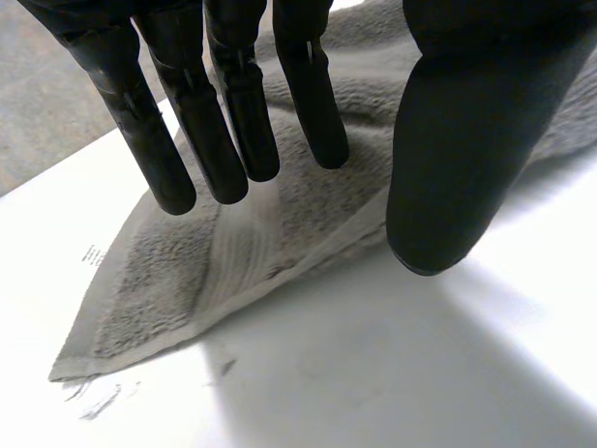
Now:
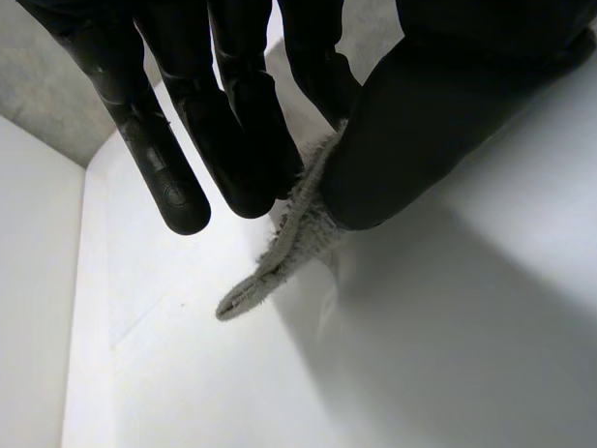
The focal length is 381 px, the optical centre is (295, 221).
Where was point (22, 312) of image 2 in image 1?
out of view
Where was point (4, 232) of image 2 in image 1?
out of view
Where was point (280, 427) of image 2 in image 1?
out of view
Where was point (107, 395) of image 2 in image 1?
out of view
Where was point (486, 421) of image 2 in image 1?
out of view
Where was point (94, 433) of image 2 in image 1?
out of view
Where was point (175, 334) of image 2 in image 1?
out of view
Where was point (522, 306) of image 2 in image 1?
out of view
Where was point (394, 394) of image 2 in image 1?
out of view
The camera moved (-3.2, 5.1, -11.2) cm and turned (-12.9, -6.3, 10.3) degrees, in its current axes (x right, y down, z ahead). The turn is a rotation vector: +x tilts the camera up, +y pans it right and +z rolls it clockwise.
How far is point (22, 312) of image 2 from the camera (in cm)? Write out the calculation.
Same point in image 1: out of view, so can't triangulate
Depth by eye ≈ 38.4 cm
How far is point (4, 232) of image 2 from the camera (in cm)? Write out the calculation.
Same point in image 1: out of view, so can't triangulate
Depth by eye ≈ 44.6 cm
